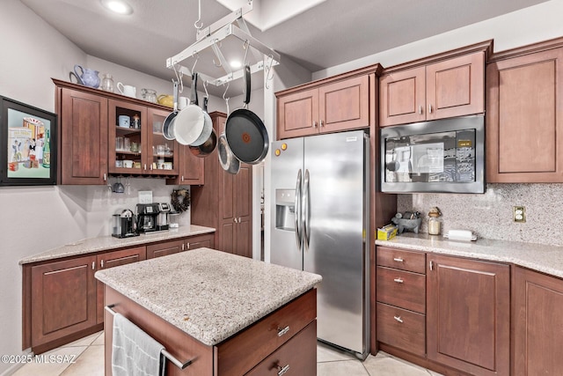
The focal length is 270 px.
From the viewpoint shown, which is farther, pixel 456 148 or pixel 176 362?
pixel 456 148

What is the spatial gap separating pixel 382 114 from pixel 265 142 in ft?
4.21

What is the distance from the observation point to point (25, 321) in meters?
2.11

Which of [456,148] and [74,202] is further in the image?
[74,202]

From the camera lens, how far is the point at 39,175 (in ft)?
7.40

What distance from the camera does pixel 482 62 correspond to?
1909 mm

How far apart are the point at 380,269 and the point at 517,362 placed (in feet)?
3.17

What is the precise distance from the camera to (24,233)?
84.5 inches

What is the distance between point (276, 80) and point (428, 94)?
1515mm

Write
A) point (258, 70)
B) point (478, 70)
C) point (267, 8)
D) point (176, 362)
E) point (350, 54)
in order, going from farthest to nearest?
point (350, 54) > point (267, 8) > point (478, 70) > point (258, 70) > point (176, 362)

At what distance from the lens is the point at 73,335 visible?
2.39 meters

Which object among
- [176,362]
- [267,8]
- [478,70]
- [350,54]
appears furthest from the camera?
[350,54]

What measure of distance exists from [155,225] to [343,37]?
2.90 meters

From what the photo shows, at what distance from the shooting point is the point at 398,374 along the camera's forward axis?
6.66 feet

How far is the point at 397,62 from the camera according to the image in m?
2.72

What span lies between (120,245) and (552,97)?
3.68 metres

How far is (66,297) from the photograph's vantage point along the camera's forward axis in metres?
2.31

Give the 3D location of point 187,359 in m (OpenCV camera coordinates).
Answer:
(-0.35, 0.65, 1.01)

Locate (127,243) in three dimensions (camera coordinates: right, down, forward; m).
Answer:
(-1.53, 0.55, 2.67)

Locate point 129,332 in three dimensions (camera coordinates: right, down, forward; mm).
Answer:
(-689, 655, 1221)

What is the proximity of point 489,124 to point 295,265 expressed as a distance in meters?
1.95

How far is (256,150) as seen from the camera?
154cm
